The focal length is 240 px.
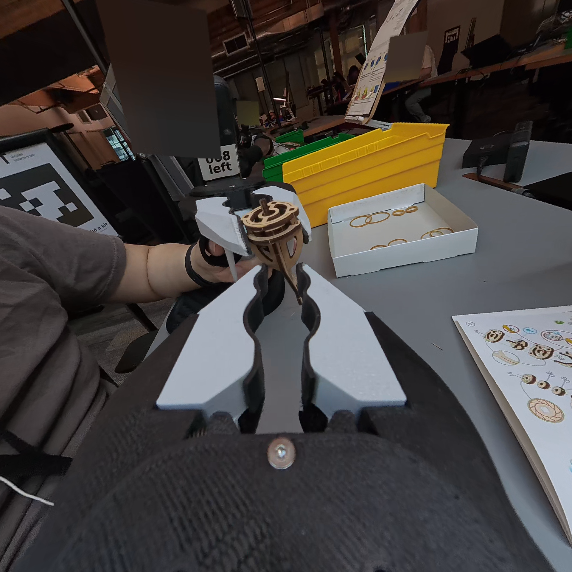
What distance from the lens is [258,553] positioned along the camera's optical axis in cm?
3.8

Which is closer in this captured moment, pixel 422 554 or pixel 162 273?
pixel 422 554

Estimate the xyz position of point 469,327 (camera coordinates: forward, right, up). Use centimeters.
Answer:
(21.3, 16.3, -3.7)

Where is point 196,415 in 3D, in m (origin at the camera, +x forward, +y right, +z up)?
(0.062, -0.023, -0.033)

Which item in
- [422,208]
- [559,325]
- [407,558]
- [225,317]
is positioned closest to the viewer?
[407,558]

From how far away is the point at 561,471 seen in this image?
0.124m

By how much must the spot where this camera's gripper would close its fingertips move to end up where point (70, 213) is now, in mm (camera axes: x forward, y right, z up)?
(491, -577, 182)

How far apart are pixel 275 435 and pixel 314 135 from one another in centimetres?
172.0

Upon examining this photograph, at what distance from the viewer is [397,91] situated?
3419mm

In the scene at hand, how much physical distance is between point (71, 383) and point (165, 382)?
320 millimetres

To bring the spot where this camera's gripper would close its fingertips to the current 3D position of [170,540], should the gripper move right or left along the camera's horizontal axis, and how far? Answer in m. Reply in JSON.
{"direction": "left", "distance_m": 0.018}

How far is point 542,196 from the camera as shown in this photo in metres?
0.344

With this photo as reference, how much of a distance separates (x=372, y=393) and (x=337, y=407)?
11 mm

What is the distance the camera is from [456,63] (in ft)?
11.980

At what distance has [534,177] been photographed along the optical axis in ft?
1.256

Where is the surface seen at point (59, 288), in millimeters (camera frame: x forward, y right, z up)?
(334, -315, -4)

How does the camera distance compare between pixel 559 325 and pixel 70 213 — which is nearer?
pixel 559 325

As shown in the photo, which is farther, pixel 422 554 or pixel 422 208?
pixel 422 208

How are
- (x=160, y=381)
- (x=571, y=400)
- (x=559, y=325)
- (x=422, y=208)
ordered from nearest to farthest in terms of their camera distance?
(x=160, y=381) < (x=571, y=400) < (x=559, y=325) < (x=422, y=208)

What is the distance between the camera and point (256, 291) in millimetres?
107

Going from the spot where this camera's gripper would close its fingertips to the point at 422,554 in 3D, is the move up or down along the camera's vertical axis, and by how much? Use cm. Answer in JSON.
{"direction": "down", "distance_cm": 5.6}

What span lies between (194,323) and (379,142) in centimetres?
65.7

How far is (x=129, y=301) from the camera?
420 millimetres

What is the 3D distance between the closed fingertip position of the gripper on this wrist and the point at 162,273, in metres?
0.309

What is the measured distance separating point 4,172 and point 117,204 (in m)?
1.888

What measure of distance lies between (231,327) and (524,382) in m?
0.200

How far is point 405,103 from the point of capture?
3.355m
